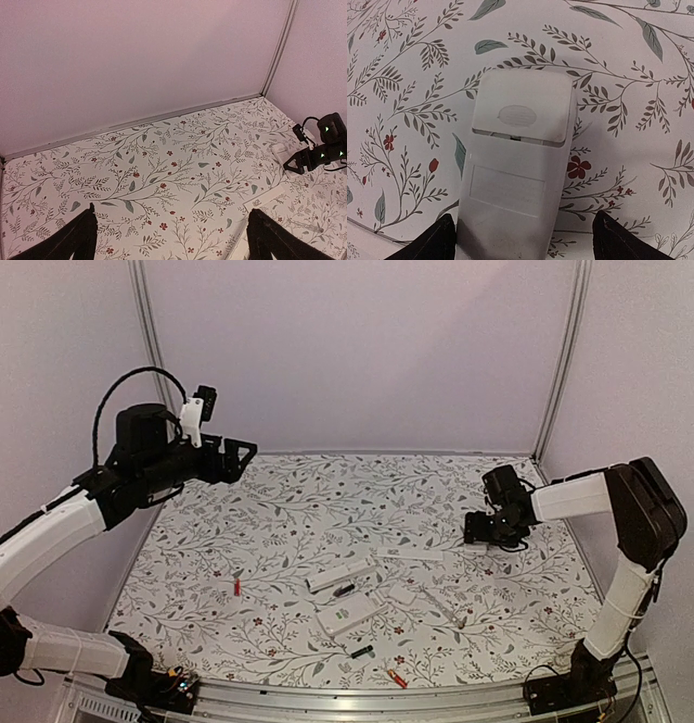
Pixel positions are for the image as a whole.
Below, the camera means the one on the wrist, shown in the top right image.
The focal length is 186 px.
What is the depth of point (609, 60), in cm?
10.8
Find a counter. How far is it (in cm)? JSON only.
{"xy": [628, 65], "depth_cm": 10.6}
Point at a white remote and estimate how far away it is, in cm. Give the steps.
Position in the image: (519, 168)
Edges: (465, 157), (565, 175)
Apparent size = √((565 − 465)² + (175 − 157)²) = 102 px
Real size ≈ 5.1 cm
Distance = focal length × real size / apparent size = 186 × 5.1 / 102 = 9.3 cm
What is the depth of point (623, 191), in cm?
9.8
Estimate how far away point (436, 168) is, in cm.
11.2
